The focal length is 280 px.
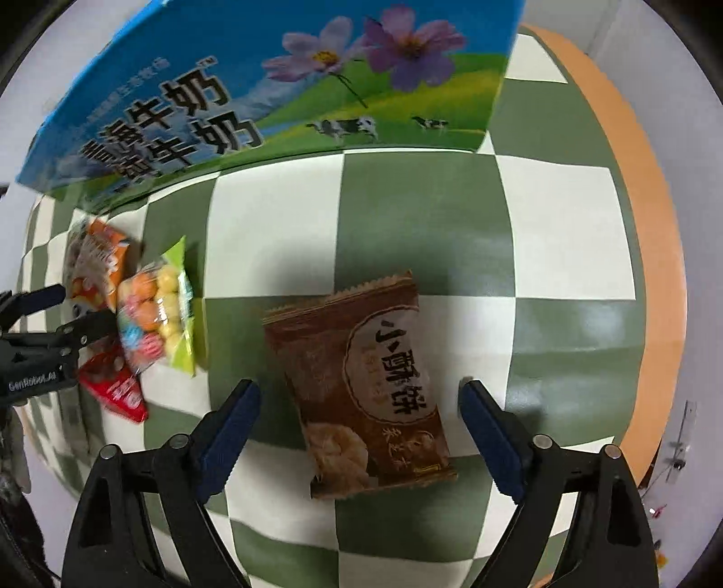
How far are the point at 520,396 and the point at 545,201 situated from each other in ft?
0.306

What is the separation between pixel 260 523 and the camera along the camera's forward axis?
11.7 cm

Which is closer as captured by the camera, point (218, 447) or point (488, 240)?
point (218, 447)

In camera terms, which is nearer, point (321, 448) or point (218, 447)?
point (218, 447)

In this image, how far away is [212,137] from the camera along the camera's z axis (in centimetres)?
11.0

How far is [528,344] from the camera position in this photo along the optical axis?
0.108 meters

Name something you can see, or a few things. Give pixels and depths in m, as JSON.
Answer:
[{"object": "blue milk carton box", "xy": [271, 91], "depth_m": 0.086}, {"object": "checked cloth", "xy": [565, 217], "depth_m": 0.107}]

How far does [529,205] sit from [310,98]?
112mm

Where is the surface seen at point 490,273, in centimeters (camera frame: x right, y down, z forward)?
(5.3, -1.5, 11.3)

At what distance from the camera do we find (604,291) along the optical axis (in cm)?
10.1

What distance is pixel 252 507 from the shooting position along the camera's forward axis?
0.118 metres

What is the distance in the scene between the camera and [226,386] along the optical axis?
0.127 m

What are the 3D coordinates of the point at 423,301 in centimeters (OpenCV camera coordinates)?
(2.3, -0.3, 11.7)

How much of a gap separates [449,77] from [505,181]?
0.058 m

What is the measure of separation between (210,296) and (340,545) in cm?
15.3

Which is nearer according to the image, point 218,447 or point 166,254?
point 218,447

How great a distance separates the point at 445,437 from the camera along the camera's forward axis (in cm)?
11.2

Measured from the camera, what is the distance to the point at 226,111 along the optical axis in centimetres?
9.3
